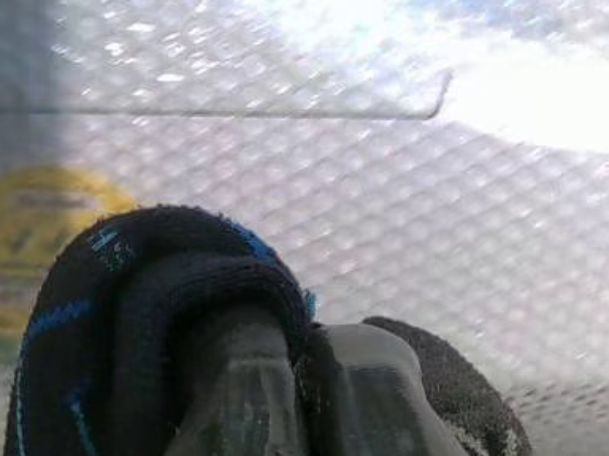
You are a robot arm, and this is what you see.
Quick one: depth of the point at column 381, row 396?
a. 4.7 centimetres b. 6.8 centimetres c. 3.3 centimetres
b.
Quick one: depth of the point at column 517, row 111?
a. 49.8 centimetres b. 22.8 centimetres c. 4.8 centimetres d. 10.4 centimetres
b.
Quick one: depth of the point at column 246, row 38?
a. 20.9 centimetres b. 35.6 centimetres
a.
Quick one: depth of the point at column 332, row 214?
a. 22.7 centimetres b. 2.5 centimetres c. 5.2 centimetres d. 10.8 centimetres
a.
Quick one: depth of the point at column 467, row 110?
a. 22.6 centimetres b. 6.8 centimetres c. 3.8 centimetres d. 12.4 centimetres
a.
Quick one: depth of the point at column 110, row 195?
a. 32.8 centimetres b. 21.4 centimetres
b.
